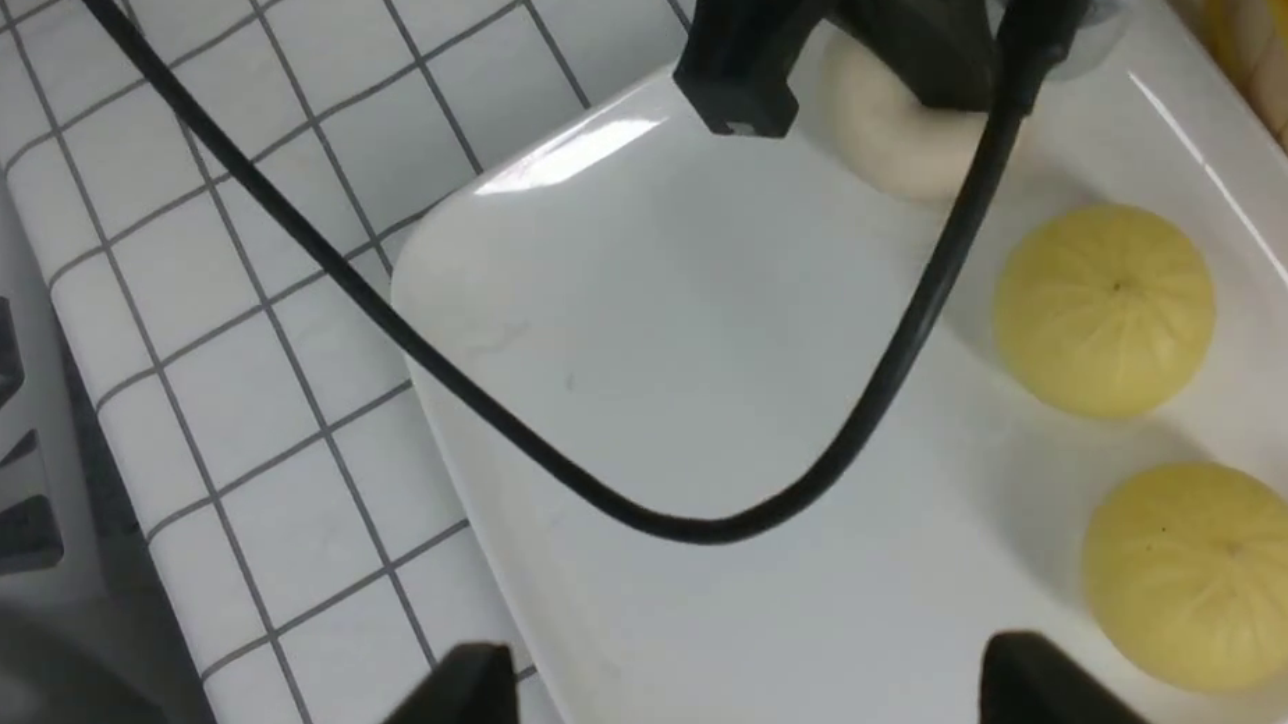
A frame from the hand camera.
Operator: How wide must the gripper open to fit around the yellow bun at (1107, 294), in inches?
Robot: 2.1 in
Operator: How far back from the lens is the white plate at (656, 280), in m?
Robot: 0.387 m
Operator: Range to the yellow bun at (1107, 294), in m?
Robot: 0.318 m
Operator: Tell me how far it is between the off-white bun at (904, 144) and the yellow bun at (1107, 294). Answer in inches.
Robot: 2.6 in
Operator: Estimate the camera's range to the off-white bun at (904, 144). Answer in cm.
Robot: 33.4 cm
